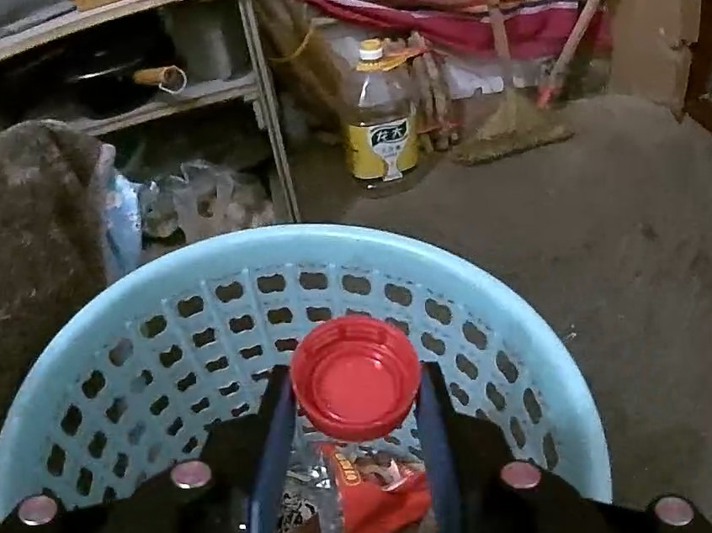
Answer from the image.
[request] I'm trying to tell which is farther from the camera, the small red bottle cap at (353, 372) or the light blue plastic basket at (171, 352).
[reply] the light blue plastic basket
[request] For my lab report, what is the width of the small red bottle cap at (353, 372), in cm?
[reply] 3.1 centimeters
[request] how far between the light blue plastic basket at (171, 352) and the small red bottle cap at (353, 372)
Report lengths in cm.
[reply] 18.9 centimeters
